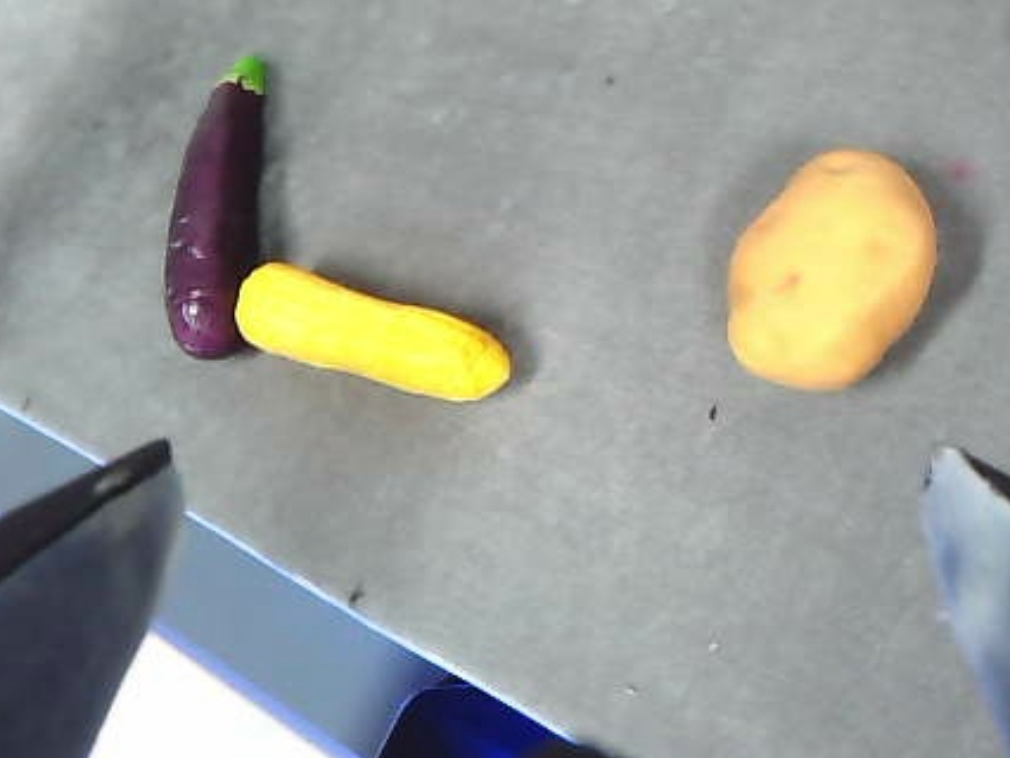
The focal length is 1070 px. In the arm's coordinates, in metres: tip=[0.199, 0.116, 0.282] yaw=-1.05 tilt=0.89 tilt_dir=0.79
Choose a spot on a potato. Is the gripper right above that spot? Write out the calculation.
Potato: at (830, 271)
Going straight down, the gripper lands at: (797, 695)
Offset right in the image ~ 0.030 m
Offset up in the image ~ 0.127 m
Image right, in the arm's axes = (cos(yaw), sin(yaw)) = (cos(-1.05), sin(-1.05)) = (0.498, -0.867)
Image up, in the arm's axes = (-sin(yaw), cos(yaw)) = (0.867, 0.498)
Move = offset right * image right + offset up * image up = 0.030 * (0.498, -0.867) + 0.127 * (0.867, 0.498) = (0.125, 0.037) m
Target = tip + move = (0.199, 0.116) + (0.125, 0.037) = (0.324, 0.153) m
Distance to move = sqrt(0.125**2 + 0.037**2) = 0.130 m
Lined up (within 0.02 m)? 0.130 >= 0.02, so no
